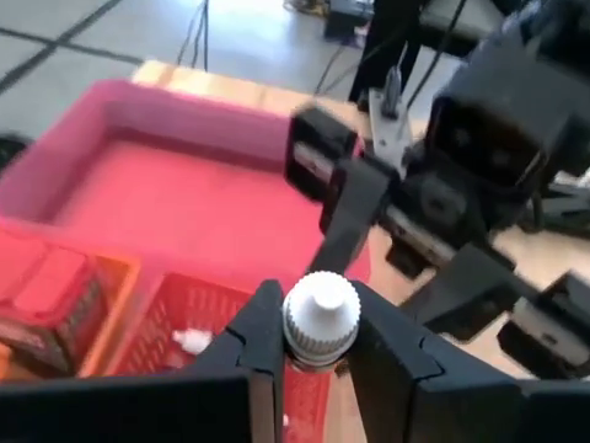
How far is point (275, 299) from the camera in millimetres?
92

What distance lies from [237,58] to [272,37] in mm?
448

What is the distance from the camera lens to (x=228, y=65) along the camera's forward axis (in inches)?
92.58

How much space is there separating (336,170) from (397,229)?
4.6 centimetres

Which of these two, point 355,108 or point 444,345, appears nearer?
point 444,345

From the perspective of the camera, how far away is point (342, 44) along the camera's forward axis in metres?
2.878

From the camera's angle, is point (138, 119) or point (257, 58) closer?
point (138, 119)

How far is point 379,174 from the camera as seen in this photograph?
0.639 ft

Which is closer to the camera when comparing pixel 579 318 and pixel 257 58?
pixel 579 318

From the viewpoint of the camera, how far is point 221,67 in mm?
2327

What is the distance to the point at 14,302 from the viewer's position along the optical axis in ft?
0.596

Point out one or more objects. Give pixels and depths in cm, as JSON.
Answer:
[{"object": "pink tray", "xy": [166, 185], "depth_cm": 36.6}]

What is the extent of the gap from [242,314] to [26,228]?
0.687 feet

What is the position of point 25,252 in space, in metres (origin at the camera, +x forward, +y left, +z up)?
(0.200, 0.141, -0.016)

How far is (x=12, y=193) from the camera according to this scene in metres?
0.261

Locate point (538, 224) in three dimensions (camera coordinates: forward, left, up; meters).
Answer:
(0.422, -0.253, -0.003)

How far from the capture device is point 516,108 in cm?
15.4

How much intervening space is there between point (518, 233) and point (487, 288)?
0.305 metres
